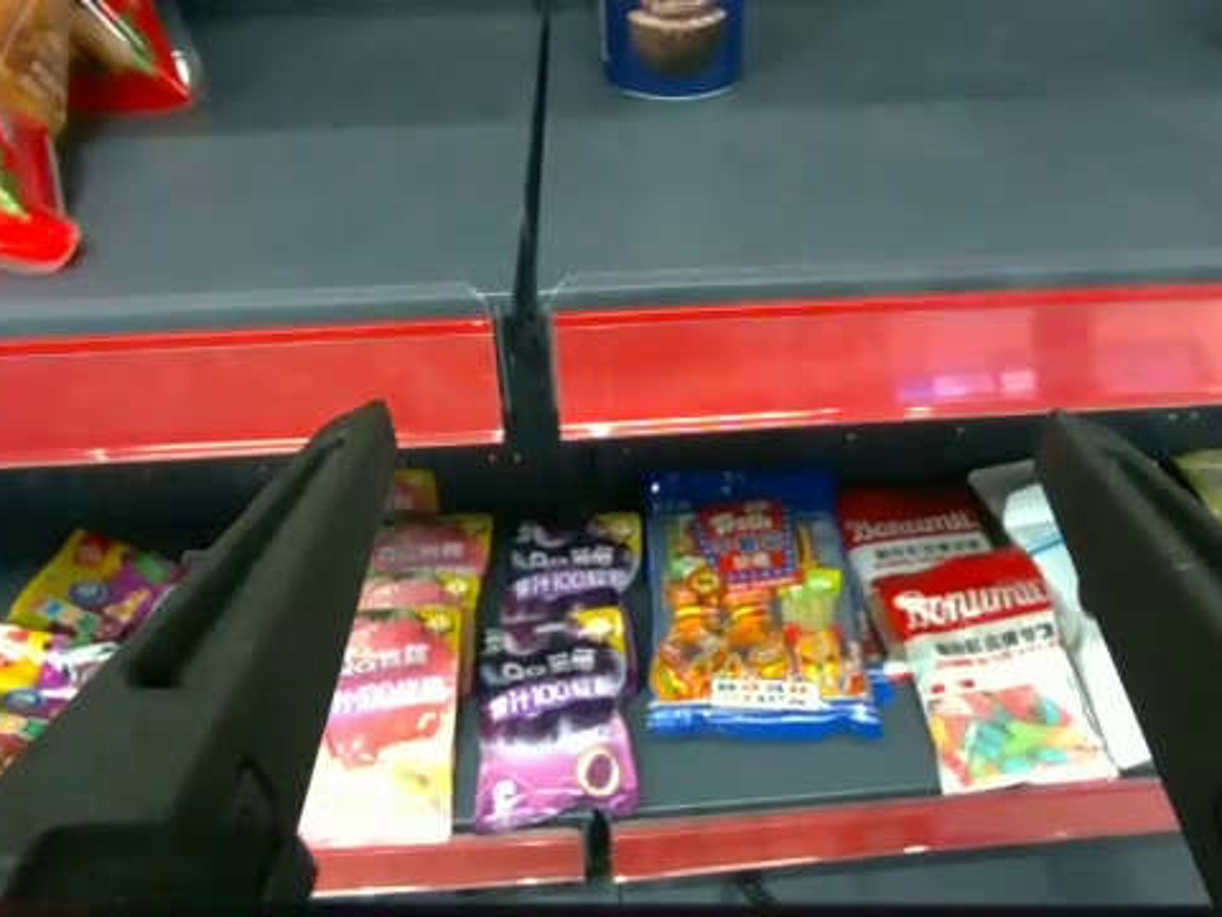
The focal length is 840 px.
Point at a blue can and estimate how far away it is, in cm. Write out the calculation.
Location: (673, 39)
Edges: (604, 49), (742, 49)
Size in the image = 742 - 604 = 138 px
Physical size ≈ 6.1 cm
Distance = focal length · physical size / size in the image = 840 · 6.1 / 138 = 37.1 cm
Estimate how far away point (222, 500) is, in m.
0.723
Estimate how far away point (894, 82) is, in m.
0.381
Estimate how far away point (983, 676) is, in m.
0.599
